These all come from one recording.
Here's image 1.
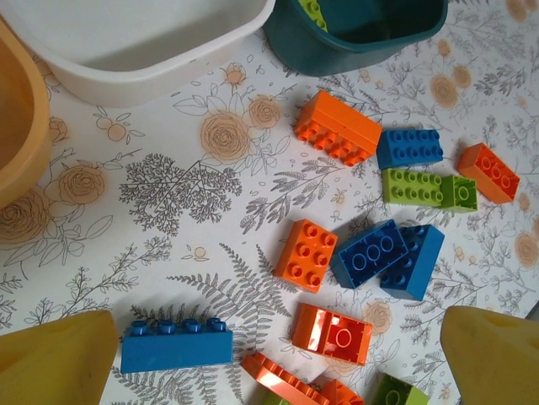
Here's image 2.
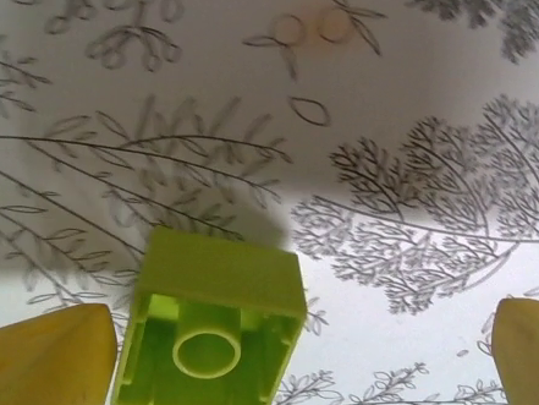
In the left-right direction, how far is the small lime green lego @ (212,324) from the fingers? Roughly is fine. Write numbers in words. left by eighteen millimetres
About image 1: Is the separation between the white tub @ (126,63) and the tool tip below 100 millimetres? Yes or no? no
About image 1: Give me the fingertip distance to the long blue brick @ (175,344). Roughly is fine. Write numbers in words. one hundred twenty-three millimetres
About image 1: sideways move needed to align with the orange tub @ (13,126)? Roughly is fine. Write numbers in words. left by one hundred sixty-four millimetres
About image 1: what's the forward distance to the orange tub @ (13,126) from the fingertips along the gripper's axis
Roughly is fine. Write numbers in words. one hundred thirty-three millimetres
